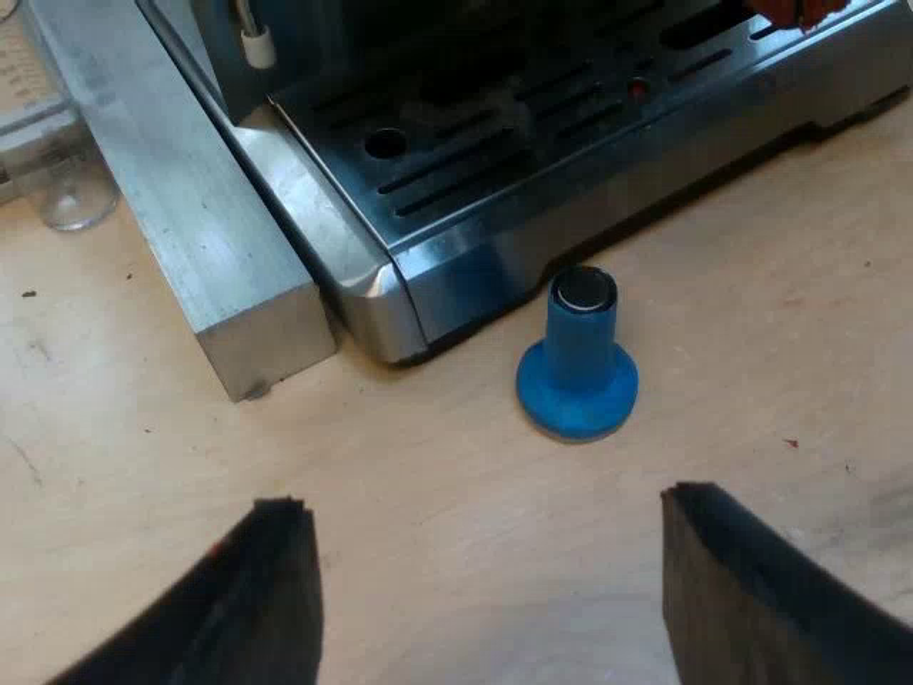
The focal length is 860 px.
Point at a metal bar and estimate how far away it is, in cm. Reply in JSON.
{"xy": [187, 214], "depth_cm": 37.2}
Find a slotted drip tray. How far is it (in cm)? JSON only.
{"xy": [571, 129], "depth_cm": 37.8}
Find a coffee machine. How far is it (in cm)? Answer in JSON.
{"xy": [471, 257], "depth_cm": 35.2}
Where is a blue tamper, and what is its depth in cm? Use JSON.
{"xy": [579, 357], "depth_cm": 32.4}
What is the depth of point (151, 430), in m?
0.374
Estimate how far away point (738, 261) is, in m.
0.402
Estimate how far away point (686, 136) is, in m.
0.377
